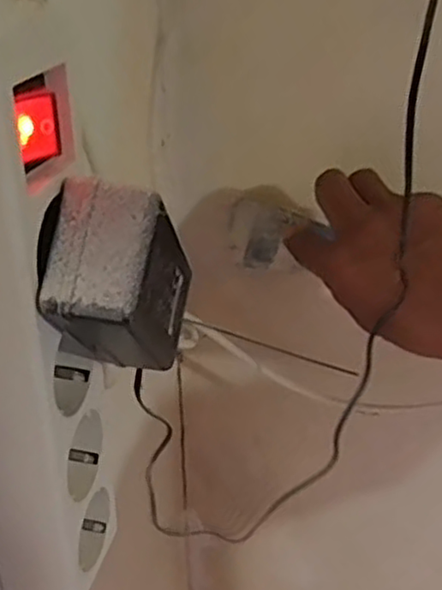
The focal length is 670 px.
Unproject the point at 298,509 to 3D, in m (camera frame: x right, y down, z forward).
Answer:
(0.077, 0.210, 0.631)

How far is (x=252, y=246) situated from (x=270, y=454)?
0.698 ft

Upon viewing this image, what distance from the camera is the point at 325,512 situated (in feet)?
2.075

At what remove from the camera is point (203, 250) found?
505 mm

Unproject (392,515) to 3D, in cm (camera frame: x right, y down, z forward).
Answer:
(16.6, 21.3, 62.0)

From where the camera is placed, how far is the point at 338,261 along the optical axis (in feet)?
1.240

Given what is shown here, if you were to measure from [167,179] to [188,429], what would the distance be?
0.235 m

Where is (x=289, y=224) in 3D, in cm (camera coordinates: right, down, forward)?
(4.6, -4.4, 47.2)

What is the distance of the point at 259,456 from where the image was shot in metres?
0.606

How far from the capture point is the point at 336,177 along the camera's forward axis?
41.4cm

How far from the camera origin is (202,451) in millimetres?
615

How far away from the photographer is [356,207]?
0.398m

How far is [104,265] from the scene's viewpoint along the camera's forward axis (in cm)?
20.9

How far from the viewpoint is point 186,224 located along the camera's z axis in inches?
19.72
